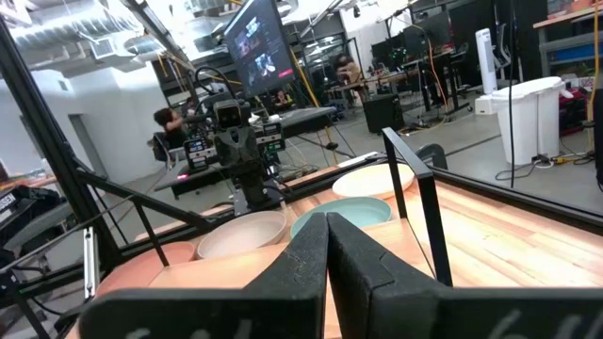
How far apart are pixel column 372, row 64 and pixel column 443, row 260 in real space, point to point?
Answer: 480.1 cm
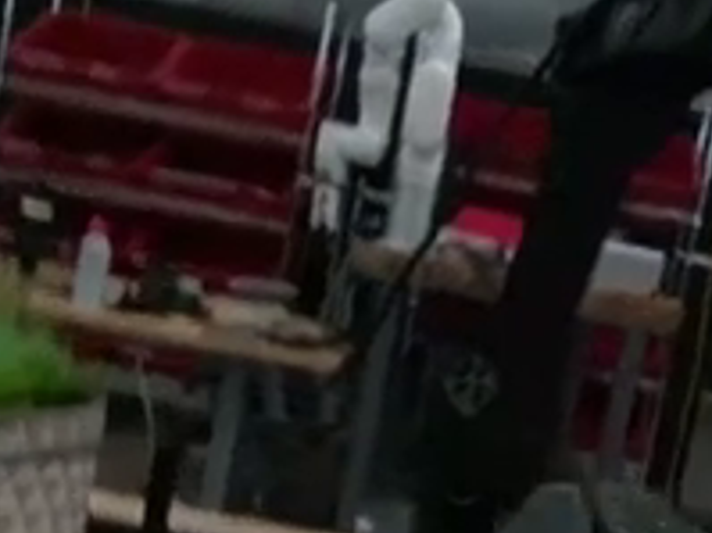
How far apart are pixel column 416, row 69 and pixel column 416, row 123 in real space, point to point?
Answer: 12.5 cm
